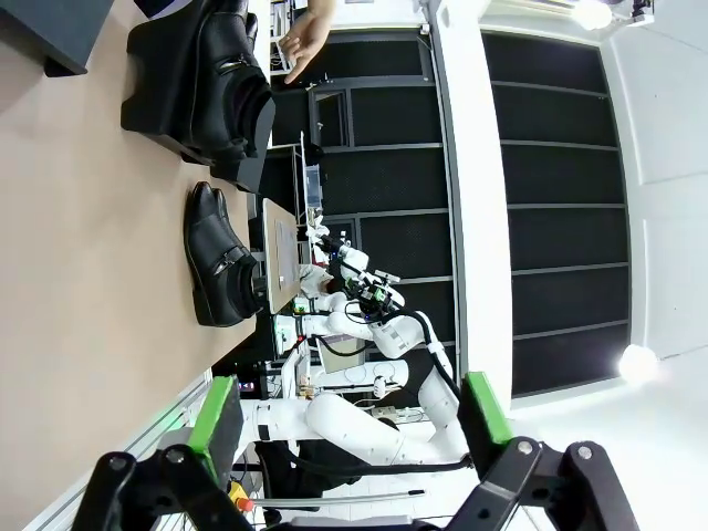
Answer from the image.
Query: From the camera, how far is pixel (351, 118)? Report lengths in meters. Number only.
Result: 4.80
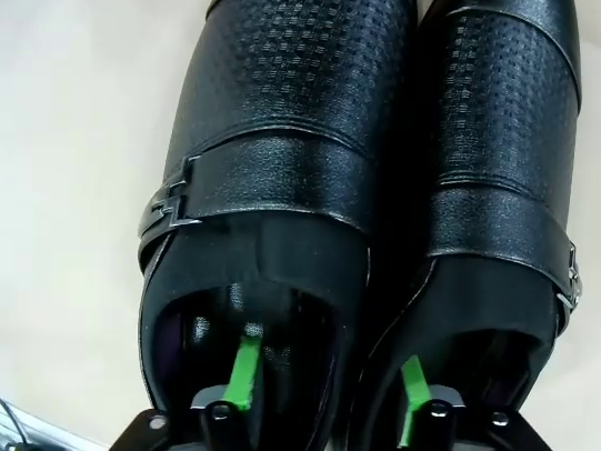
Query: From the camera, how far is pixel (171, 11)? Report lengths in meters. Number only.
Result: 0.16
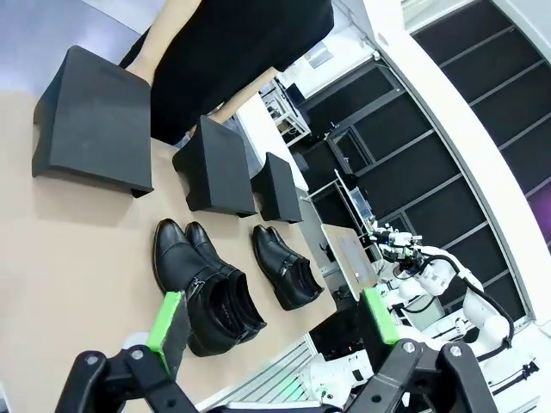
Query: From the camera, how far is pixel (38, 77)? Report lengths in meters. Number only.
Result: 1.36
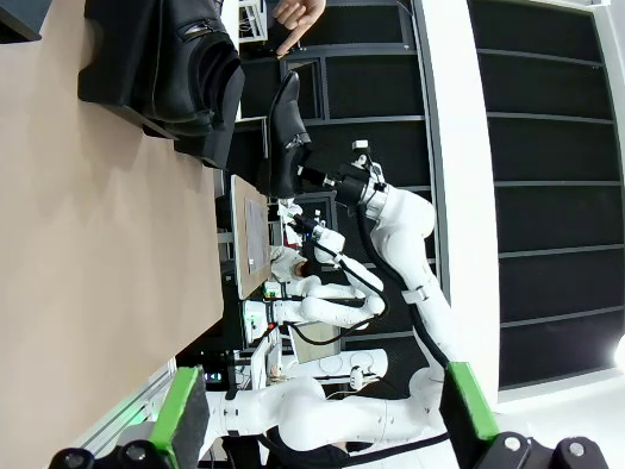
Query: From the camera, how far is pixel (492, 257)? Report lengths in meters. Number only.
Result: 4.40
